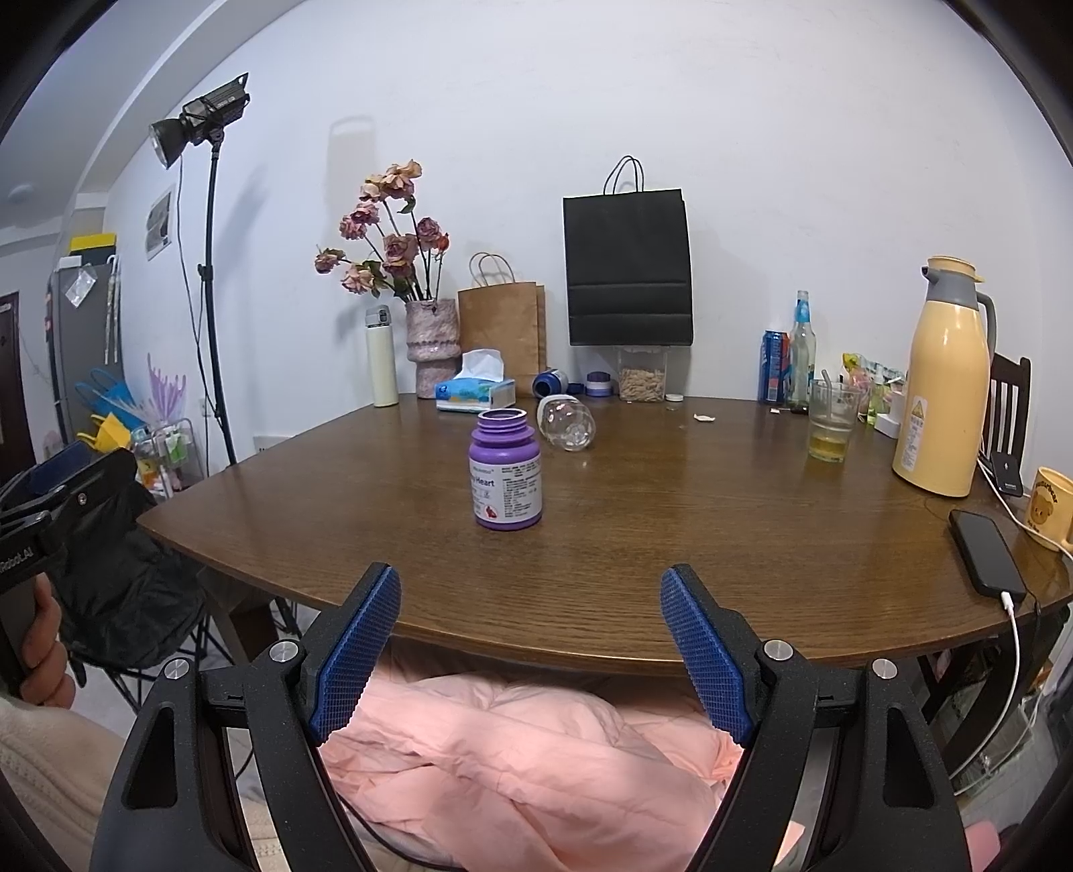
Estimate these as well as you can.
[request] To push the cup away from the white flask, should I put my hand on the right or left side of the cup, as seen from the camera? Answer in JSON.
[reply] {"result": "left"}
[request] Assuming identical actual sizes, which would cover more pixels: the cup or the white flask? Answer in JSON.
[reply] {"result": "the cup"}
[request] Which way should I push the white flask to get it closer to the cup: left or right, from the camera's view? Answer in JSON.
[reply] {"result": "right"}
